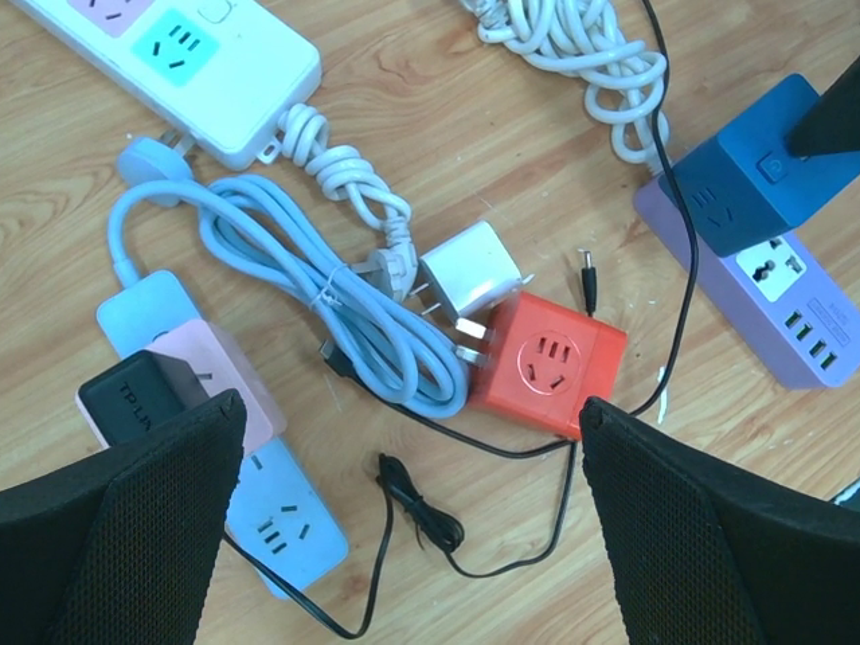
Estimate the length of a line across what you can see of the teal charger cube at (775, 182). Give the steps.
Actual size ≈ 5.8 cm
Edges: (730, 124), (805, 220)
Size in the image = √((805 - 730)² + (220 - 124)²) = 122 px
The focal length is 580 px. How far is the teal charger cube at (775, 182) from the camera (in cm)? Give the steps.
Distance from the camera = focal length · actual size / size in the image = 580 · 5.8 / 122 = 27.6 cm
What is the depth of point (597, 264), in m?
0.352
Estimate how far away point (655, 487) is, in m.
0.100
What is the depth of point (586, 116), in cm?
36.3
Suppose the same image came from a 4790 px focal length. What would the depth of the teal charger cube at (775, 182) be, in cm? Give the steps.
Distance from the camera = focal length · actual size / size in the image = 4790 · 5.8 / 122 = 227.7 cm
